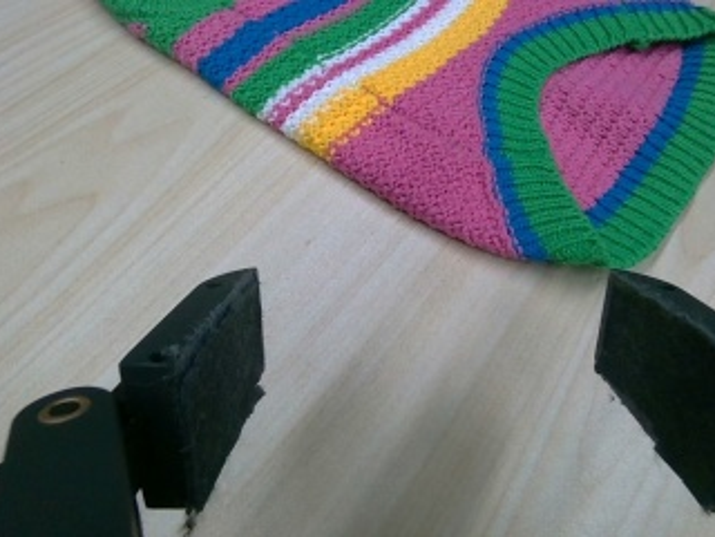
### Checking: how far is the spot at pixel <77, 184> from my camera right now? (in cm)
Around 16.5 cm.

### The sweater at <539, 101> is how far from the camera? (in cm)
Approximately 17.7 cm.

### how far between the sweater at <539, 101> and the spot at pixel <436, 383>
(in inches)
I get 4.5 in.

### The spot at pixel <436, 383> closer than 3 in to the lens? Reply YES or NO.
NO

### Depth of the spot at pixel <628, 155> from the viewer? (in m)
The depth is 0.163 m.

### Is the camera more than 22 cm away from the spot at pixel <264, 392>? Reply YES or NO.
NO

